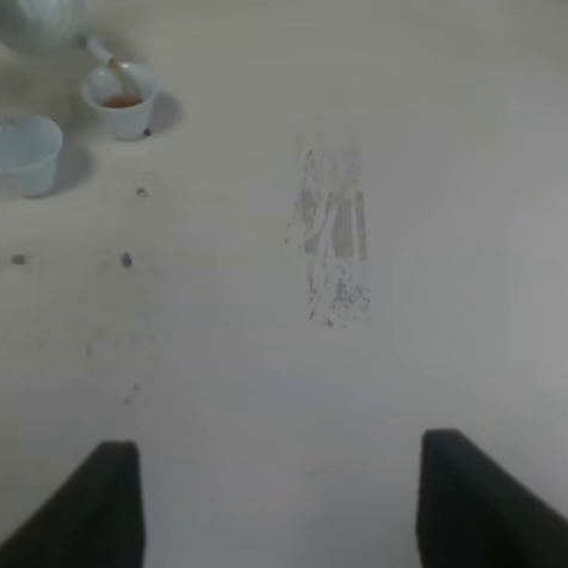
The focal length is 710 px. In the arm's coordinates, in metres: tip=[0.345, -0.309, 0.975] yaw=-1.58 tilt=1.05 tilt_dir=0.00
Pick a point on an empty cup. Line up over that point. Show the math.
Empty cup: pixel (23, 153)
Spot straight below the gripper: below the image
Error right in the image ≈ -0.166 m
Error up in the image ≈ 0.337 m
Image right, in the arm's axes = (cos(yaw), sin(yaw)) = (cos(-1.58), sin(-1.58)) = (-0.009, -1.000)
Image up, in the arm's axes = (-sin(yaw), cos(yaw)) = (1.000, -0.009)
Move = error right * image right + error up * image up = -0.166 * (-0.009, -1.000) + 0.337 * (1.000, -0.009) = (0.338, 0.163) m
New position = tip + move = (0.345, -0.309) + (0.338, 0.163) = (0.683, -0.146) m
Length of the move = sqrt(0.338^2 + 0.163^2) = 0.375 m
Lined up already (within 0.02 m)? 0.375 >= 0.02, so no
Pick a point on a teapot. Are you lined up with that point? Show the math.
Teapot: pixel (36, 21)
Spot straight below the gripper: below the image
Error right in the image ≈ -0.144 m
Error up in the image ≈ 0.379 m
Image right, in the arm's axes = (cos(yaw), sin(yaw)) = (cos(-1.58), sin(-1.58)) = (-0.009, -1.000)
Image up, in the arm's axes = (-sin(yaw), cos(yaw)) = (1.000, -0.009)
Move = error right * image right + error up * image up = -0.144 * (-0.009, -1.000) + 0.379 * (1.000, -0.009) = (0.380, 0.141) m
New position = tip + move = (0.345, -0.309) + (0.380, 0.141) = (0.725, -0.168) m
Length of the move = sqrt(0.380^2 + 0.141^2) = 0.405 m
Lined up (within 0.02 m)? 0.405 >= 0.02, so no
